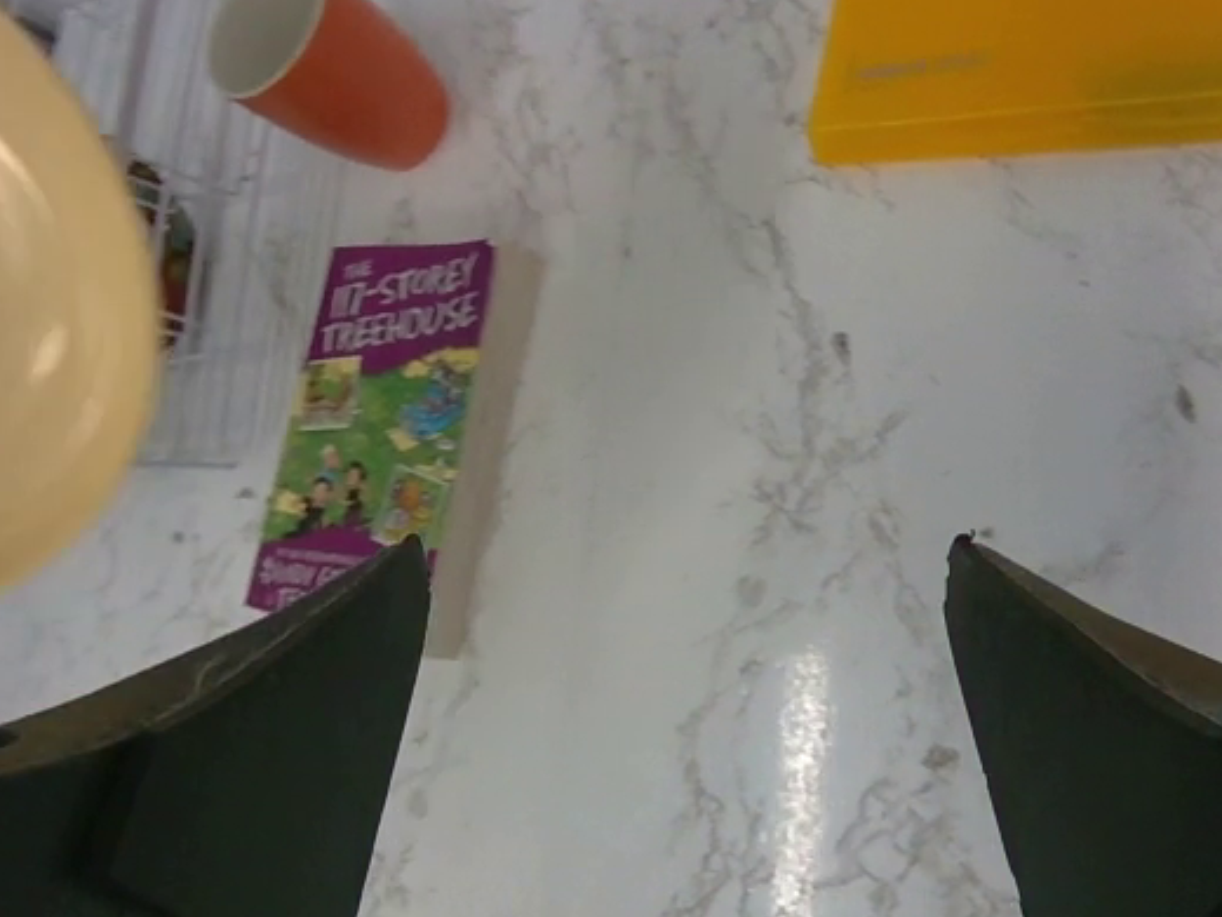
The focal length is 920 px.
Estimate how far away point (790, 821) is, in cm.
34.7
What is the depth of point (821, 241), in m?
0.392
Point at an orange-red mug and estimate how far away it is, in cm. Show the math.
Location: (325, 55)
Opposite edges: (278, 126), (381, 13)
Size in pixels = sqrt((381 - 278)**2 + (126 - 13)**2) = 153 px
Physical size ~ 7.6 cm
Depth = focal length * physical size / size in pixels = 920 * 7.6 / 153 = 45.7 cm
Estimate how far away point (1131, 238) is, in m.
0.335
